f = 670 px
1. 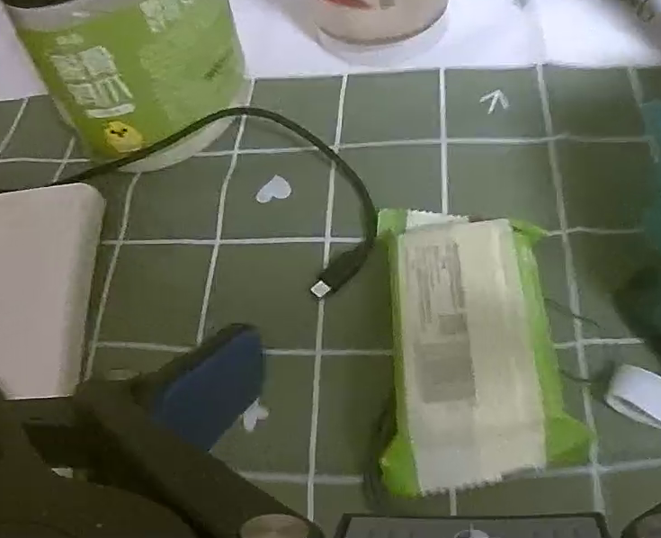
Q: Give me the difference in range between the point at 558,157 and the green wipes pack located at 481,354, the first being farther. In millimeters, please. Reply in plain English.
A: Depth-wise, the point at 558,157 exceeds the green wipes pack located at 481,354 by 68mm.
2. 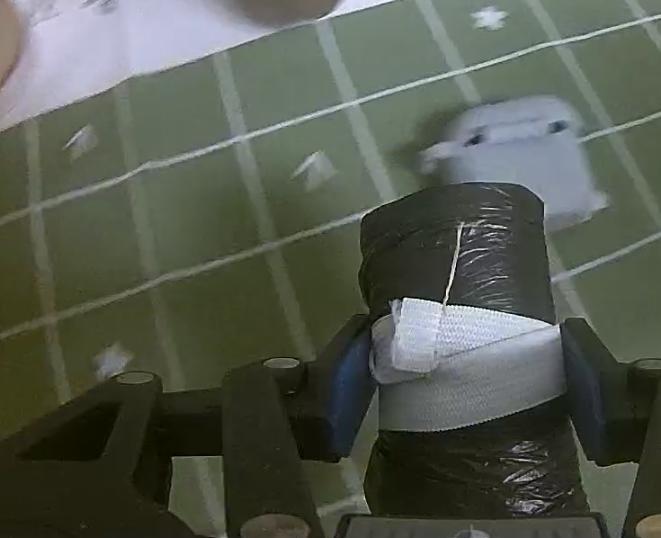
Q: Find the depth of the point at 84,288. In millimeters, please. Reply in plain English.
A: The distance between the lens and the point at 84,288 is 254mm.
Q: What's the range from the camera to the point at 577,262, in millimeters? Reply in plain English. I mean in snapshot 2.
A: The point at 577,262 sits 236mm from the camera.
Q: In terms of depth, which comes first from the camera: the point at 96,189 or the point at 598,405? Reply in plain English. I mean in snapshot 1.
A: Of the point at 96,189 and the point at 598,405, the shallower in depth is the point at 598,405.
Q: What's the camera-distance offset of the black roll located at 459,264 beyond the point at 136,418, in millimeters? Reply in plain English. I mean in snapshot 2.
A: The extra depth of the black roll located at 459,264 over the point at 136,418 is 49mm.
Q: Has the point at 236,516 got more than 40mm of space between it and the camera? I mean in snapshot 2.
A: yes
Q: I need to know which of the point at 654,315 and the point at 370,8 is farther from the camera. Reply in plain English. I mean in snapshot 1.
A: Of the two, the point at 654,315 and the point at 370,8, the farther is the point at 370,8.
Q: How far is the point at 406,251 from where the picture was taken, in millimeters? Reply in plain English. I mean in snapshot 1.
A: From where the picture was taken, the point at 406,251 is about 239mm away.
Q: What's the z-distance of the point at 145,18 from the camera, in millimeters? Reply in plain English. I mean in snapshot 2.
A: The distance from the camera to the point at 145,18 is 300mm.
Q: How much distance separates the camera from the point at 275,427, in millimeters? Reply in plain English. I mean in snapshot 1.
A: The distance from the camera to the point at 275,427 is 237mm.
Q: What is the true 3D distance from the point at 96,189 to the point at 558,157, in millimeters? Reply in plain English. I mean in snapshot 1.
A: A straight line from the point at 96,189 to the point at 558,157 would be 216mm long.
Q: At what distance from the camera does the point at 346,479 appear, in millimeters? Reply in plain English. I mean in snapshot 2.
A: The camera is separated from the point at 346,479 by 219mm.
